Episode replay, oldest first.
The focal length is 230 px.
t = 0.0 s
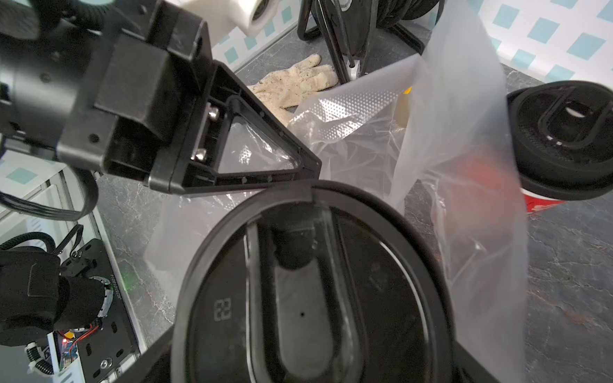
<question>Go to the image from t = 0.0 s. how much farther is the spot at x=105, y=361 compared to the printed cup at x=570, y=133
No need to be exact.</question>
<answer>16 cm, approximately.</answer>
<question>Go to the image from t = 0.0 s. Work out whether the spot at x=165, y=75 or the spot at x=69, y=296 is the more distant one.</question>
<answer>It's the spot at x=69, y=296.</answer>
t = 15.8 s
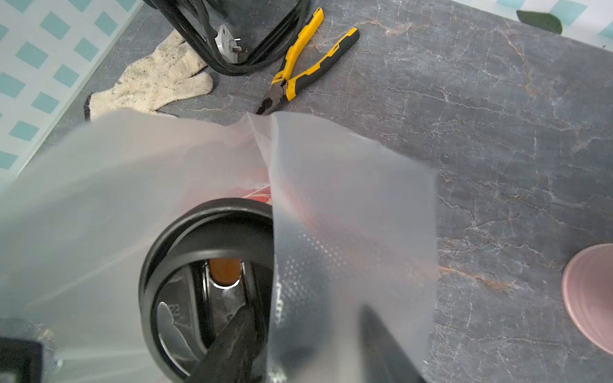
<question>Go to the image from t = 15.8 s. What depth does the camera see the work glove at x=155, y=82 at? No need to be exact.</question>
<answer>Approximately 36 cm.</answer>
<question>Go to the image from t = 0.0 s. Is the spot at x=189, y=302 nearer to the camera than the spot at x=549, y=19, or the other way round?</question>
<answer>The spot at x=189, y=302 is nearer the lens.</answer>
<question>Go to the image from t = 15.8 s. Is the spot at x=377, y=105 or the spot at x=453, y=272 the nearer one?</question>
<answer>That's the spot at x=453, y=272.</answer>
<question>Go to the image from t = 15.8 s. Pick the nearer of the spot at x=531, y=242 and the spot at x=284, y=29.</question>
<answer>The spot at x=531, y=242 is the nearer one.</answer>
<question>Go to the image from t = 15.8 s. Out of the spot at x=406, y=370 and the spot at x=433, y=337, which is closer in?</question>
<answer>I'd say the spot at x=406, y=370.</answer>
